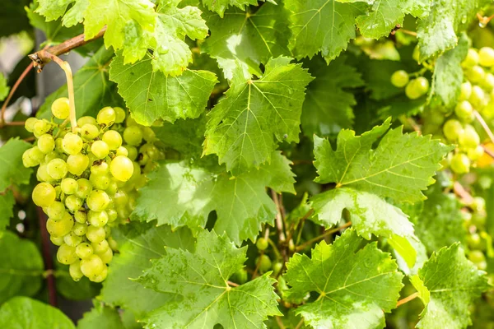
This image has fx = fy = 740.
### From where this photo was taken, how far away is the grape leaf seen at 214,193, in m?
About 0.699 metres

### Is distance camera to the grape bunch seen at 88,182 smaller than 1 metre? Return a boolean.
True

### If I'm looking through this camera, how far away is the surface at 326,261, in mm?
About 675 millimetres

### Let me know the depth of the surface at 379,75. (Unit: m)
About 0.811 metres

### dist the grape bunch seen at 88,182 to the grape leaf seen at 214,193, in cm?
About 12.2 centimetres

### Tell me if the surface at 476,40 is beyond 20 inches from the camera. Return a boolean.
True

